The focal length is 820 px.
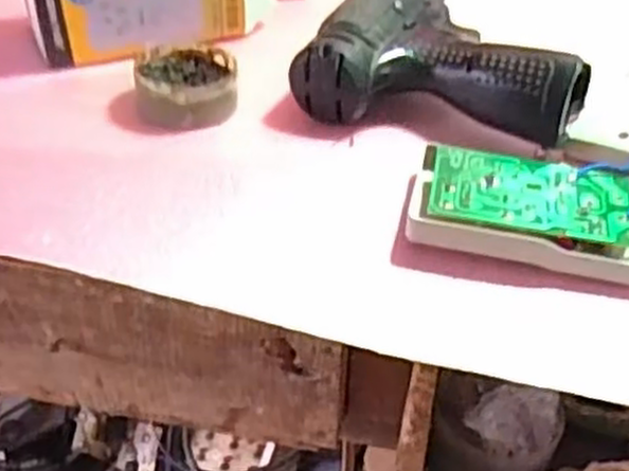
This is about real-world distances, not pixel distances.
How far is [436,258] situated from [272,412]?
0.194 m

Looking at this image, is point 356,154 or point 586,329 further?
point 356,154

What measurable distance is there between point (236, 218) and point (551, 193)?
15.0cm

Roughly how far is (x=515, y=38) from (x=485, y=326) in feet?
0.759

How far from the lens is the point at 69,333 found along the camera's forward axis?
1.672ft

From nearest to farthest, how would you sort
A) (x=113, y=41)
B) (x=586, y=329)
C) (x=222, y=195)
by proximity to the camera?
1. (x=586, y=329)
2. (x=222, y=195)
3. (x=113, y=41)

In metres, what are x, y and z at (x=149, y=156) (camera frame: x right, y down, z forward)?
(-0.083, -0.041, 0.425)

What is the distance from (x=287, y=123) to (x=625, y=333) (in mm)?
208

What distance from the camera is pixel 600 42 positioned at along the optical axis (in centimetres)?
48.8

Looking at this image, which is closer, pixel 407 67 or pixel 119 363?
pixel 407 67

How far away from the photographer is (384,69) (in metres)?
0.424

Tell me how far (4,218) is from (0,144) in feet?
0.222

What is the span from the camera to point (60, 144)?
430 mm

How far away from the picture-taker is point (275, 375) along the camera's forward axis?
496mm

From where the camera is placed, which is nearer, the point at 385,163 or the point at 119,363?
the point at 385,163

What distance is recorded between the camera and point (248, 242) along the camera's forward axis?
380 millimetres

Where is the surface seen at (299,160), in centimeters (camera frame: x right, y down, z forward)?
(-0.8, -3.9, 42.6)

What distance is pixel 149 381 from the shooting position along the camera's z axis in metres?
0.527

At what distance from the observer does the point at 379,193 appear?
40.9 cm

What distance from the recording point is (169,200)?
0.397 m

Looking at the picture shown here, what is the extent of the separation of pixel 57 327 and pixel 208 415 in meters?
0.108

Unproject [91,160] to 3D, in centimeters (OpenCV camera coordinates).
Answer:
(-11.1, -3.8, 42.0)

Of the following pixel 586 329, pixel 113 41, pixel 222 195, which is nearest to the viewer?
pixel 586 329
